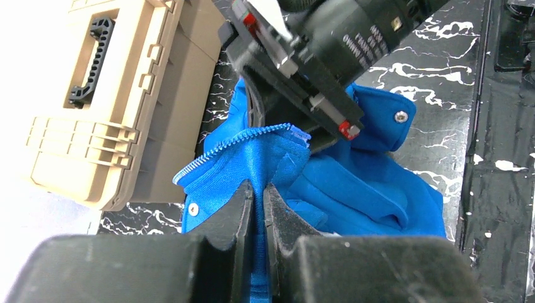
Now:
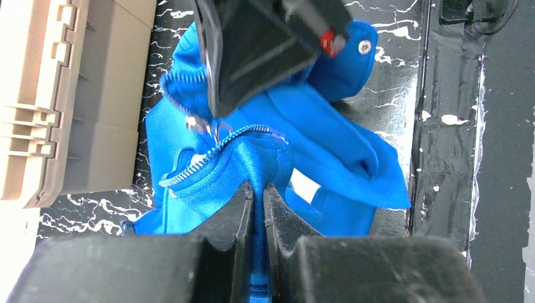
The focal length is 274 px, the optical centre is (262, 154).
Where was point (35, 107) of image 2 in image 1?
[121, 126]
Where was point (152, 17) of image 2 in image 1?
[218, 52]
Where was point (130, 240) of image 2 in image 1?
on the gripper
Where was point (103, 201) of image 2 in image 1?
[157, 212]
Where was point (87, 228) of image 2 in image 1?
[139, 234]
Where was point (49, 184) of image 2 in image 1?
[123, 191]
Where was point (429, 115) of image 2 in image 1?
[481, 159]
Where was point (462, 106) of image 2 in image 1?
[518, 152]
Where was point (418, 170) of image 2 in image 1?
[468, 213]
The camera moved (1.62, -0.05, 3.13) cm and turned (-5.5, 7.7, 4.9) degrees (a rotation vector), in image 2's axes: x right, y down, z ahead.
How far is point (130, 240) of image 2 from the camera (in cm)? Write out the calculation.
In image 1: it moves with the camera, so can't triangulate
Estimated depth ~ 3.3 cm
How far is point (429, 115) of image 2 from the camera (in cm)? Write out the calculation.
In image 1: (481, 159)
Lens distortion: small
Without the rotation = (481, 159) rotated by (5.5, -7.7, -4.9) degrees = (426, 118)
Shift in x = 426 - 429 = -3 px, too small to triangulate
Estimated depth ~ 36.0 cm
